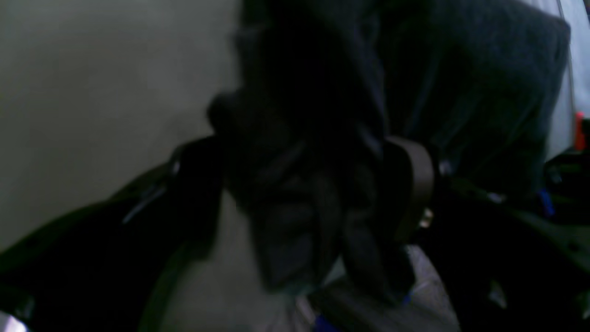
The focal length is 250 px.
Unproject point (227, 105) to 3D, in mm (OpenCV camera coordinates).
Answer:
(-30, -26, 103)

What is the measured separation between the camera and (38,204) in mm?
85

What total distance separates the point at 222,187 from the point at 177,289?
0.049m

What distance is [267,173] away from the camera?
0.333 ft

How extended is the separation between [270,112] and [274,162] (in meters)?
0.020

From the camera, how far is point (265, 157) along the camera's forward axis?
101 mm

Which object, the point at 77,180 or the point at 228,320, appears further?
the point at 228,320

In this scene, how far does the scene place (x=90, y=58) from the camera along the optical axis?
91 millimetres

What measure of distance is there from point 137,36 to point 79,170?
56mm

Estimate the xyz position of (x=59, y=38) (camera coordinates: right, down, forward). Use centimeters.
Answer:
(-8.6, -4.6, 8.7)

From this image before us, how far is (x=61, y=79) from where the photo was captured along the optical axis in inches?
3.45

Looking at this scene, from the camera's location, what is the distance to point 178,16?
0.104 m

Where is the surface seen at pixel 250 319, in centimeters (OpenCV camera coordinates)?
(-2.4, 7.3, 12.1)

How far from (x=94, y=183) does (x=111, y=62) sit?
4.6 centimetres

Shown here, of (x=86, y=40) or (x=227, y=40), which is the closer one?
(x=86, y=40)

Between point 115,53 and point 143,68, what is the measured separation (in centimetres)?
1.0

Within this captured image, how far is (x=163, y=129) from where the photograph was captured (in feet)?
0.335

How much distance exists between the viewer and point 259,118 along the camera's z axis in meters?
0.101

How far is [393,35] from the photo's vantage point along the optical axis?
12.7 cm

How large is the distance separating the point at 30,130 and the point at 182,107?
0.163 ft
